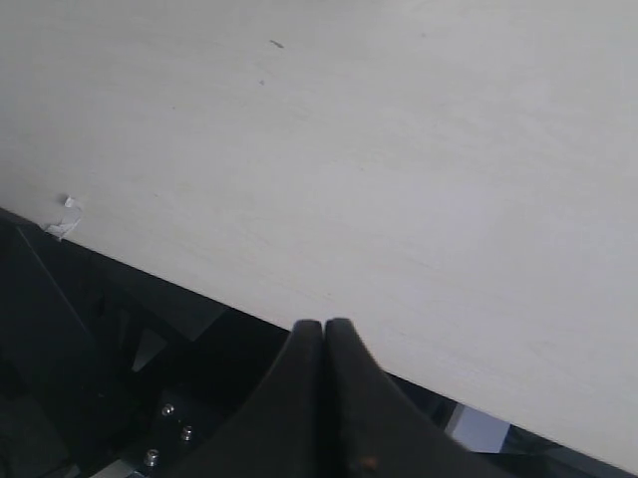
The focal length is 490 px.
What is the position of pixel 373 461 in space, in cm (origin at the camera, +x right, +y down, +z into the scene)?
(0.7, 3.1, 6.3)

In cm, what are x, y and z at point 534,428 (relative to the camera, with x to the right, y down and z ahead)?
(14.5, 14.0, 33.2)

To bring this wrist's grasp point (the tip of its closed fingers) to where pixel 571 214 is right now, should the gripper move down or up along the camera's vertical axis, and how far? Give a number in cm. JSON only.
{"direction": "up", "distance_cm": 3.7}

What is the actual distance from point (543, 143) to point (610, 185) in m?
0.048

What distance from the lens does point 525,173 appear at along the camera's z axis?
333 millimetres

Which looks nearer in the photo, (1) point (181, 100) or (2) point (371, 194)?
(2) point (371, 194)

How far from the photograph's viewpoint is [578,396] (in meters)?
0.322

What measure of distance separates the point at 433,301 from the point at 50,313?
37.4 centimetres

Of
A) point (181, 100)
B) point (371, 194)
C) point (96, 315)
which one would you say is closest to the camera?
point (371, 194)

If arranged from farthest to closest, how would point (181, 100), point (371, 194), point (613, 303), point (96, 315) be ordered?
point (96, 315), point (181, 100), point (371, 194), point (613, 303)

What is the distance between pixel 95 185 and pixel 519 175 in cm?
37.0

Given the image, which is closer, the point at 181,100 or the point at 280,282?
the point at 280,282

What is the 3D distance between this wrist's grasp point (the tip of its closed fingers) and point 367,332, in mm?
260

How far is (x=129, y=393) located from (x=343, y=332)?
47.1 centimetres

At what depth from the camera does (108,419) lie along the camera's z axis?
0.500 m

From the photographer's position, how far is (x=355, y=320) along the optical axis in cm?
37.5

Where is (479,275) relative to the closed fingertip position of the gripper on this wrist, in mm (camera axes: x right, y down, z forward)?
(111, 5, 223)

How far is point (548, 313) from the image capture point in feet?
1.077

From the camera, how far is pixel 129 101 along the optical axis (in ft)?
1.483

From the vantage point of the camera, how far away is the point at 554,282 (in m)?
0.327

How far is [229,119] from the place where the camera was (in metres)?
0.415

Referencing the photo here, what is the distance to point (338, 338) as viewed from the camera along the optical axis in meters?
0.104

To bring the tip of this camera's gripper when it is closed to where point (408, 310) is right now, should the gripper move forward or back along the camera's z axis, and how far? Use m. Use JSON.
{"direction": "forward", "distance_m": 0.241}

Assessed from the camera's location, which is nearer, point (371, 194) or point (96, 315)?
point (371, 194)

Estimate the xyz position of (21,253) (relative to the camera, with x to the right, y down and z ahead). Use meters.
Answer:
(-0.283, 0.032, 0.473)

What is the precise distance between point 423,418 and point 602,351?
0.972ft

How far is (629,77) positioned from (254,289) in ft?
0.996
